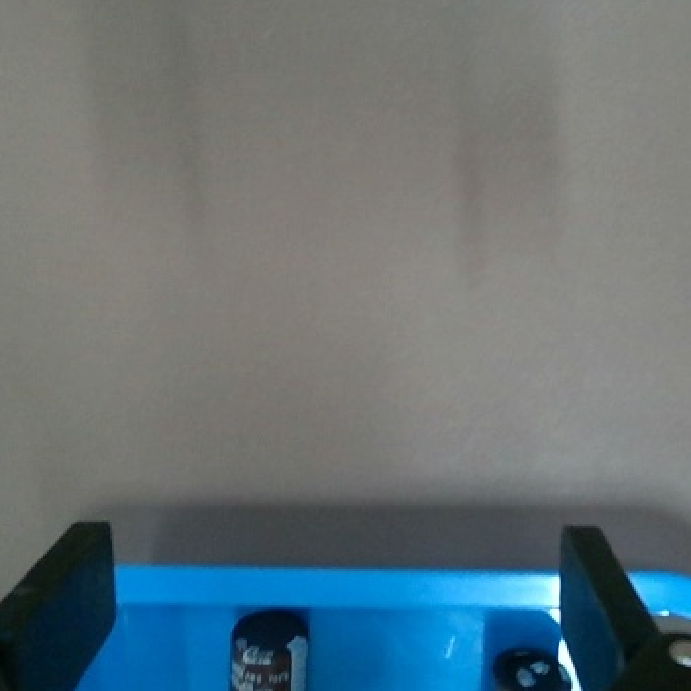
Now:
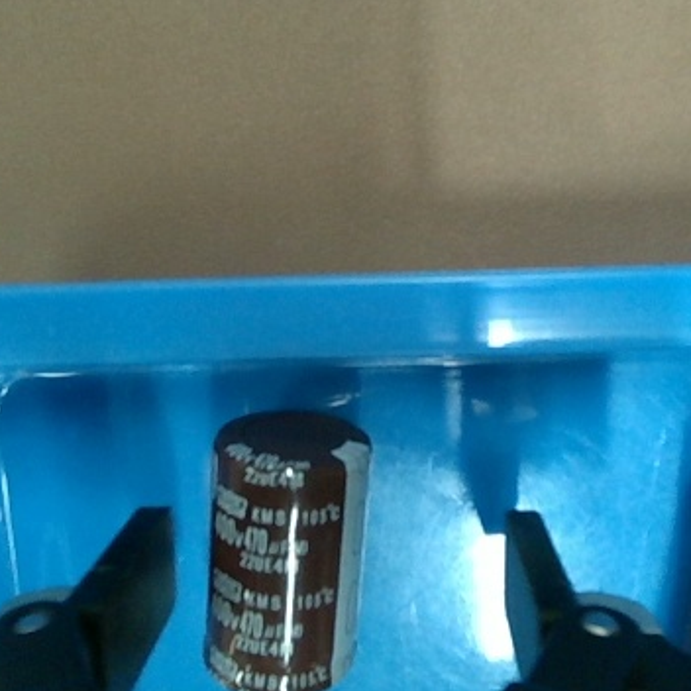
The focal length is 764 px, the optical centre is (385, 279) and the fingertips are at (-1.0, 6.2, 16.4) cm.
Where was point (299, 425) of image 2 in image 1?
[275, 623]
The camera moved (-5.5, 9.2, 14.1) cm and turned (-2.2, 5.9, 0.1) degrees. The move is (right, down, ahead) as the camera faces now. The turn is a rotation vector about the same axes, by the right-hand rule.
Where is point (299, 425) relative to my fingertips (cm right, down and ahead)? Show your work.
Match in image 1: (275, 623)
Lens distortion: small
With the camera's turn undone = (275, 623) rotated by (2.2, -5.9, -0.1) degrees = (196, 595)
Parallax in y = 595 - 425 = 170 px
Pixels from centre = 595 - 279 = 316 px
Depth = (focal length * move down - pixels from centre * move ahead) / parallax = (764 * 9.2 - 316 * 14.1) / 170 = (7028.8 - 4455.6) / 170 = 2573.2 / 170 = 15.1 cm
Right of the camera = (x - centre x) * depth / focal length = (299 - 385) * 15.1 / 764 = -1.7 cm
Down from the camera = (y - centre y) * depth / focal length = (425 - 279) * 15.1 / 764 = 2.9 cm
From the fingertips = (right, down, depth) - fingertips = (-1.7, 2.9, 15.1) - (-1.0, 6.2, 16.4) = (-0.7, -3.3, -1.3) cm
Would the fingertips close on that exact spot? no
